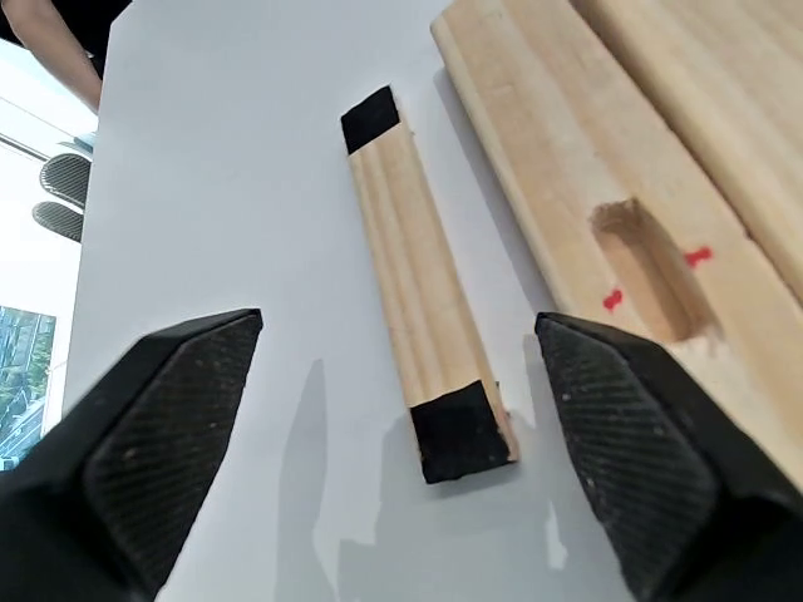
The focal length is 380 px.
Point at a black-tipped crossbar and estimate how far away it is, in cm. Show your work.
Pixel: (419, 326)
Endpoints: (381, 295), (455, 272)
Size in pixels = sqrt((455 - 381)^2 + (295 - 272)^2) = 77 px
True size ≈ 2.7 cm
Depth = focal length * true size / size in pixels = 380 * 2.7 / 77 = 13.3 cm
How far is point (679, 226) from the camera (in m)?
0.095
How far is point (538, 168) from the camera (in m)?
0.115
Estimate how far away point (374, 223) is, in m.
0.144
